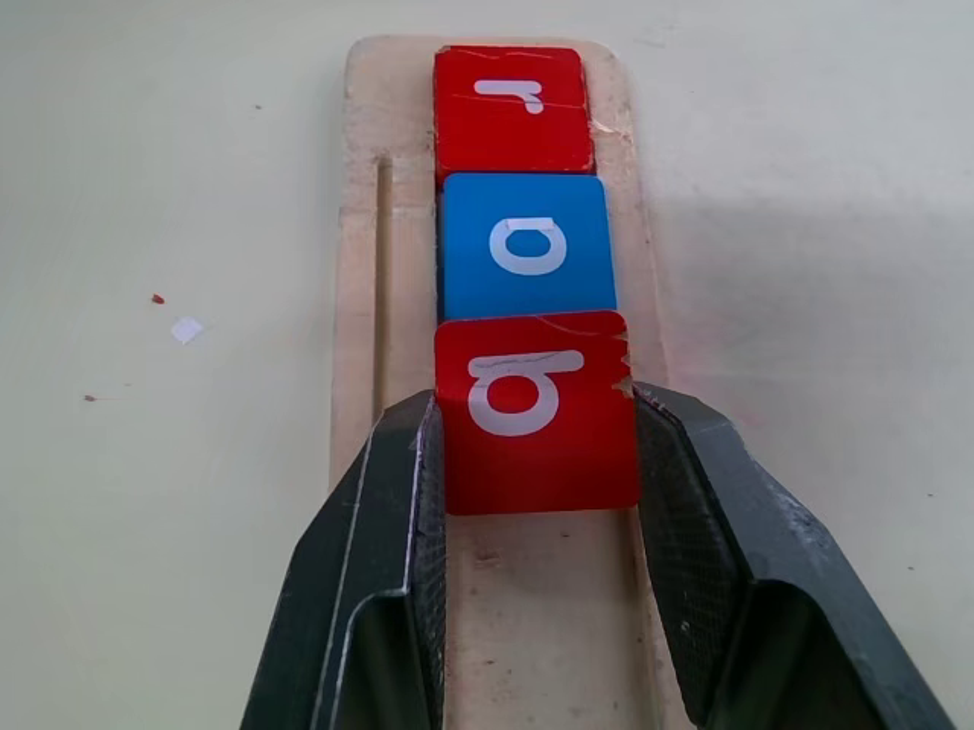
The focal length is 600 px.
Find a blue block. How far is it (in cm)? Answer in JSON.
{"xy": [525, 244], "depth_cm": 11.5}
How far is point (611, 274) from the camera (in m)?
0.114
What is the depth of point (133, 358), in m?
0.114
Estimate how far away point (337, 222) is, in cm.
12.6
